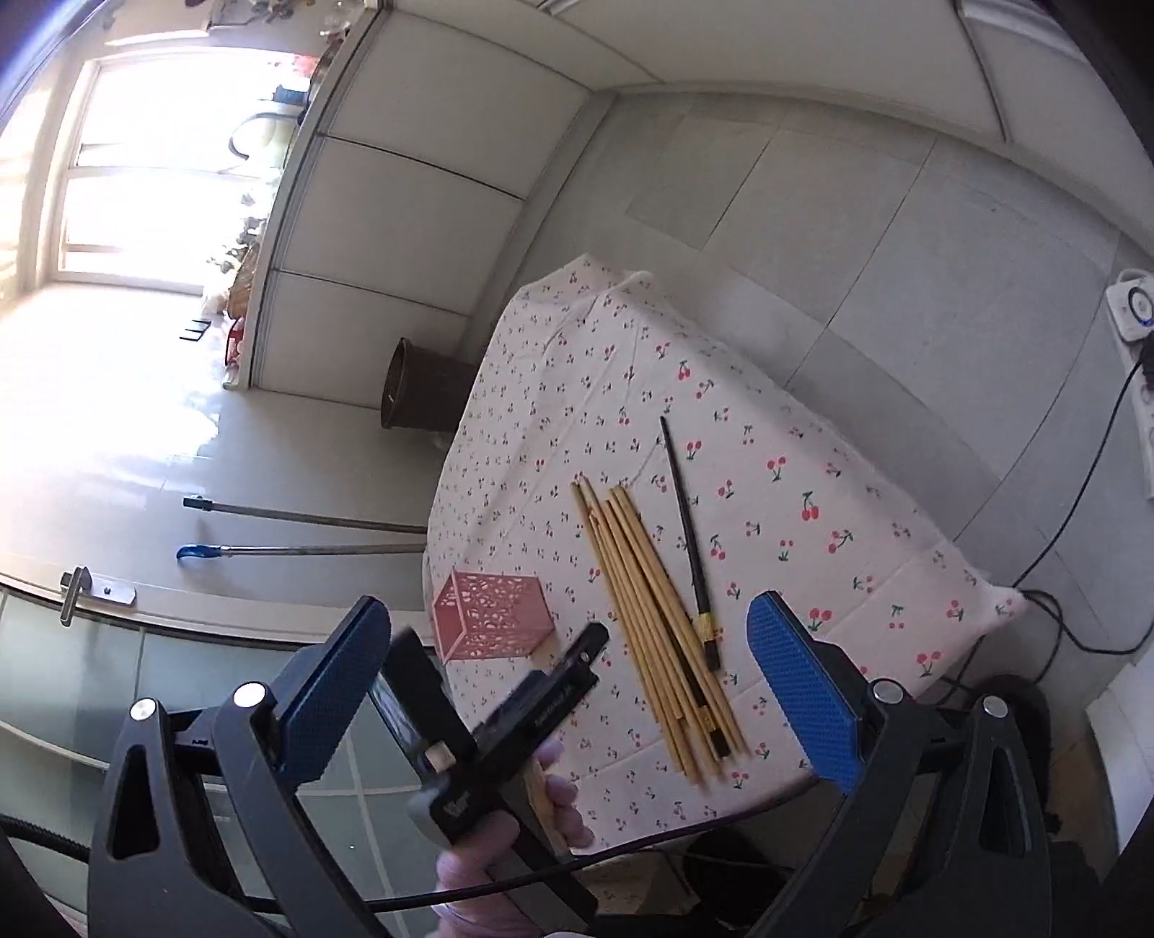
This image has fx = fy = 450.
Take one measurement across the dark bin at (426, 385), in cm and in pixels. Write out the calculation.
Physical size ≈ 21.8 cm
Edge pixels: (412, 428), (438, 353)
Size in the image = √((438 − 412)² + (428 − 353)²) = 79 px
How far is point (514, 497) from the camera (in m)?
0.541
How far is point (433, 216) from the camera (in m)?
1.033
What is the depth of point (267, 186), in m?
1.123
